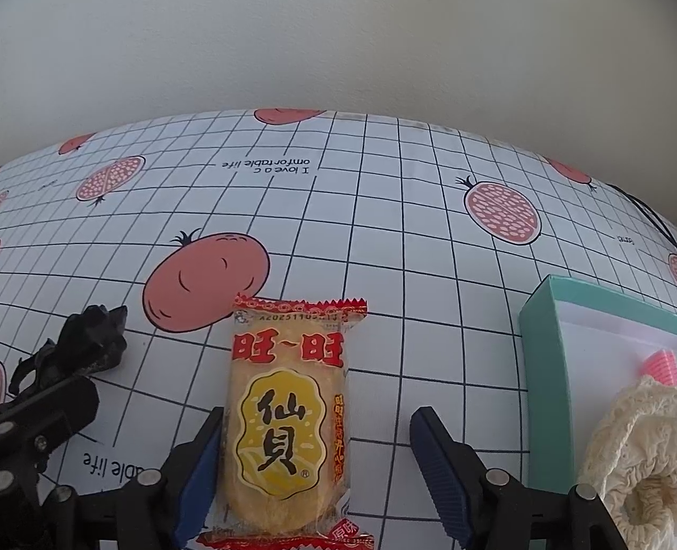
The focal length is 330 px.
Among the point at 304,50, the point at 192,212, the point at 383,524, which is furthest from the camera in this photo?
the point at 304,50

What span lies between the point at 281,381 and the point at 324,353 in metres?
0.018

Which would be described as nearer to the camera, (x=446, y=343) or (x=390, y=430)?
(x=390, y=430)

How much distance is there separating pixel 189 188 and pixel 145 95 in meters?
0.271

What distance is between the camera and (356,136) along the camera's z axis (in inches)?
10.32

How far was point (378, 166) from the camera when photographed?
232mm

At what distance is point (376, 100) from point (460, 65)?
10.5 cm

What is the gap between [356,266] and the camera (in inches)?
6.63

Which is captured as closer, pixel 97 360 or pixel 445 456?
pixel 445 456

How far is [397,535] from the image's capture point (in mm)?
89

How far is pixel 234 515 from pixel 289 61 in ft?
1.291

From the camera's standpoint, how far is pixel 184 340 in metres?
0.138

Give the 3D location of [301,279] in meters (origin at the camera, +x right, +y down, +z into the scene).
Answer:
(-0.018, 0.002, 0.162)

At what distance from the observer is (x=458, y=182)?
22.7cm

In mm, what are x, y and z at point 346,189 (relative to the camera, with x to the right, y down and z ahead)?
(6, -56, 210)

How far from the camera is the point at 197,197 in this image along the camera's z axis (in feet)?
0.674

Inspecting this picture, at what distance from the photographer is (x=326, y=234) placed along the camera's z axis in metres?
0.183

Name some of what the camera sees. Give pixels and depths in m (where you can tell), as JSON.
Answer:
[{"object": "cream lace scrunchie", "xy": [654, 456]}, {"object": "black cable", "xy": [667, 234]}, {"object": "yellow rice cracker packet", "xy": [286, 431], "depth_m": 0.092}, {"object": "teal open box", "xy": [542, 313], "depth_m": 0.128}]
